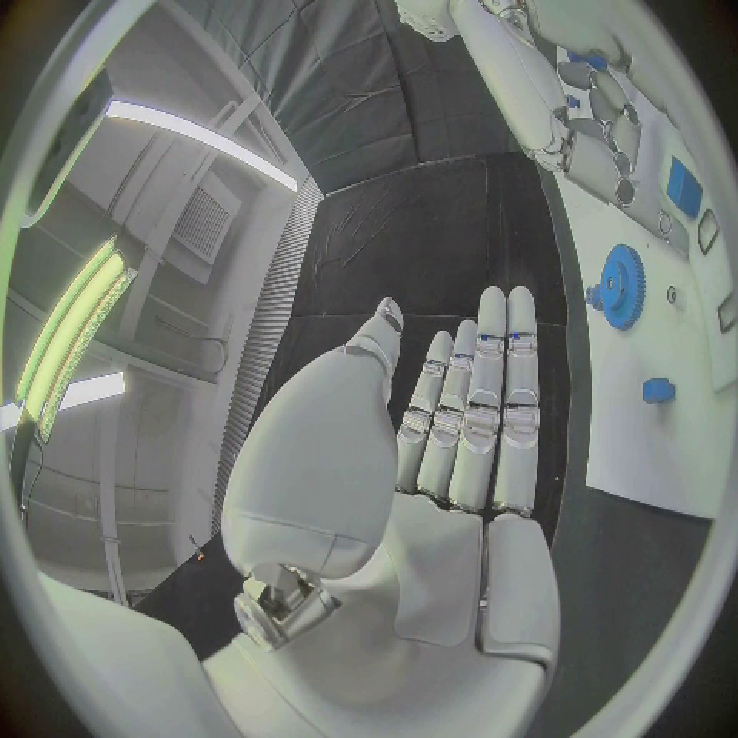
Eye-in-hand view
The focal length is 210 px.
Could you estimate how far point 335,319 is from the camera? 97.1 cm.
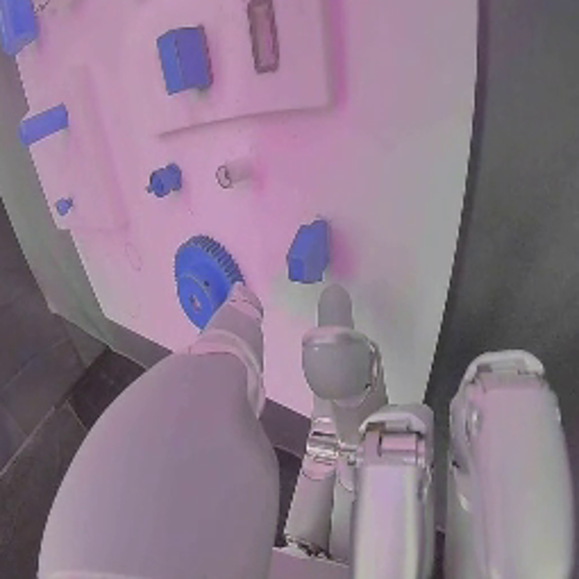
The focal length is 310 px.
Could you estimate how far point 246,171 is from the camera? 15.2 cm.
